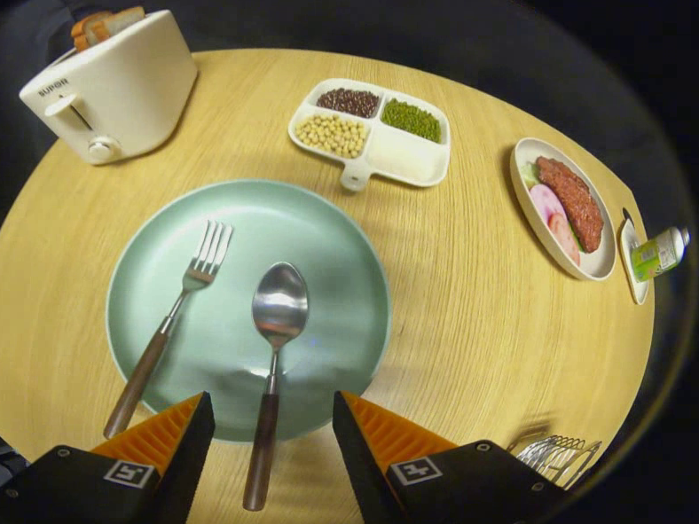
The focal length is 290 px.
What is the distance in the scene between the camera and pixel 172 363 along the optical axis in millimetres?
176

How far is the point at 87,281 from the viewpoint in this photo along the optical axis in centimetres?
18.7

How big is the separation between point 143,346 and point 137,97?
0.253m

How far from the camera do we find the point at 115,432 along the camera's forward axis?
0.110 m

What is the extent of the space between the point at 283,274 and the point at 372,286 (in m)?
0.066

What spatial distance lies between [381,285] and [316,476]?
0.180 m

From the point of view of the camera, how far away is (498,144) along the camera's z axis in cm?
32.4

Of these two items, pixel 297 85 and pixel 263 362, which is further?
pixel 297 85

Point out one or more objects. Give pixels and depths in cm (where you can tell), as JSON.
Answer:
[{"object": "fork", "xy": [145, 368], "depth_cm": 14.7}, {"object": "spoon", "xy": [279, 308], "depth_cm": 20.3}, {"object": "small green-labelled bottle", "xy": [659, 251]}, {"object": "wire cutlery holder", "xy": [555, 458]}, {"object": "white toaster", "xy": [113, 93], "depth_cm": 14.2}, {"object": "pale green plate", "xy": [337, 243], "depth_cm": 21.9}]

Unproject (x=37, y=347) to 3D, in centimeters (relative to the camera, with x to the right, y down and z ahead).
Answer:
(-30.7, 9.7, 15.1)

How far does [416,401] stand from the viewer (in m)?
0.204

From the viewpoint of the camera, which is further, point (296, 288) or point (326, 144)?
point (326, 144)

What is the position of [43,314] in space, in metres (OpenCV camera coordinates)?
(-0.300, 0.056, 0.164)

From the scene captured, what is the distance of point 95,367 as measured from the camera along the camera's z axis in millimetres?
164

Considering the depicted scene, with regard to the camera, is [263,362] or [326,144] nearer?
[263,362]

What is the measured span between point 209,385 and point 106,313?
101 mm

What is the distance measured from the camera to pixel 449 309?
233mm

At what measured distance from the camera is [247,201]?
0.218 m
